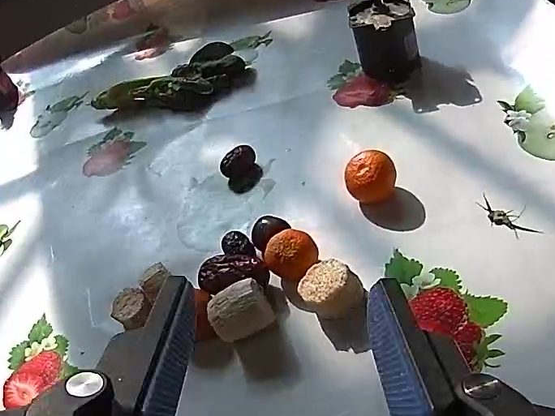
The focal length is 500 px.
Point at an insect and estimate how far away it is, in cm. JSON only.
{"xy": [499, 216], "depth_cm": 28.4}
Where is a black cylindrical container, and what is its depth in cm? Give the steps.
Position in the image: (382, 26)
Edges: (354, 42), (415, 34)
Size in the image = √((415 - 354)² + (42 - 34)²) = 62 px
Actual size ≈ 5.5 cm
Distance = focal length · actual size / size in the image = 500 · 5.5 / 62 = 44.4 cm
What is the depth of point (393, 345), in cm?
9.4
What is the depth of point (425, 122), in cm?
37.9
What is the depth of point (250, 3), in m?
0.670
